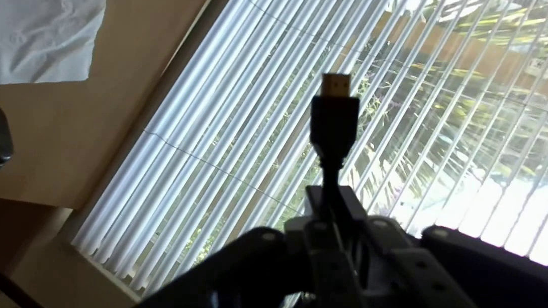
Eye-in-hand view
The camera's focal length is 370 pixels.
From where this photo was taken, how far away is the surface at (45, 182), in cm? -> 41 centimetres.
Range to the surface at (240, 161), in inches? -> 19 inches.
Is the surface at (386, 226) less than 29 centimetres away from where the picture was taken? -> Yes.
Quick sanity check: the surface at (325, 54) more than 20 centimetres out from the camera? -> Yes.
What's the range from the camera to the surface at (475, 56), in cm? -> 48 centimetres.
